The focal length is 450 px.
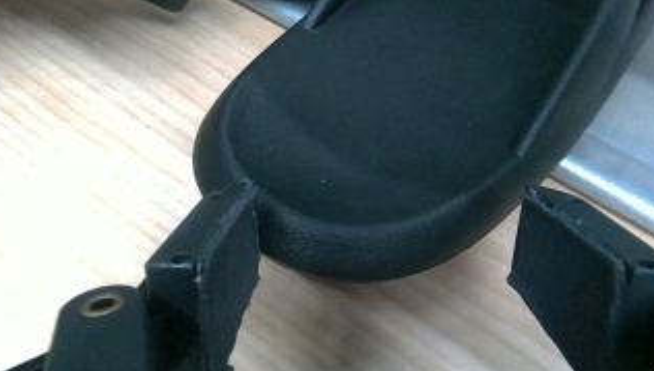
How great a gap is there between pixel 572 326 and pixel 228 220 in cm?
6.3

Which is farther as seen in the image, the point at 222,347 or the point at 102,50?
the point at 102,50

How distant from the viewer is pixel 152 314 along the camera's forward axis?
67 mm

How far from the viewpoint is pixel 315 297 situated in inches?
5.44

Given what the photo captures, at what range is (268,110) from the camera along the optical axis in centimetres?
14.1

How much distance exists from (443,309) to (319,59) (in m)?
0.097

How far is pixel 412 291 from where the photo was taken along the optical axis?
0.464 feet

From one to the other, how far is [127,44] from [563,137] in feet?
0.563

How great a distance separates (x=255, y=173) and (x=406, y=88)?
0.070m

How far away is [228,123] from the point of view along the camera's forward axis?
0.421 feet

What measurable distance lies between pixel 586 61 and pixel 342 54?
82mm

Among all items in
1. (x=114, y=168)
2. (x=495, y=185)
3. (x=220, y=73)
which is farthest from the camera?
(x=220, y=73)

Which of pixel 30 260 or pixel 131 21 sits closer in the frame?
pixel 30 260

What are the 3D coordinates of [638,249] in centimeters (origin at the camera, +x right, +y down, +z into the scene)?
(4.9, 1.0, 6.8)

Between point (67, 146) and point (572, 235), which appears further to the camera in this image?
point (67, 146)

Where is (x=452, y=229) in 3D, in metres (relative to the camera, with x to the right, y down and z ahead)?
(0.027, 0.009, 0.097)

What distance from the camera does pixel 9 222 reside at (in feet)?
0.477

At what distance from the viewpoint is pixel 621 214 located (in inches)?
6.39

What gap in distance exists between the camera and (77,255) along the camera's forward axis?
141mm

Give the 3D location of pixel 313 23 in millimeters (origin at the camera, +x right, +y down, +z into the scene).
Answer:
(-5, -61, 172)

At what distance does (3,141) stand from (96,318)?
0.134m

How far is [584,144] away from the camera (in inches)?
6.99

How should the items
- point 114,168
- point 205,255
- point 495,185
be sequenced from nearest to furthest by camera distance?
point 205,255, point 495,185, point 114,168
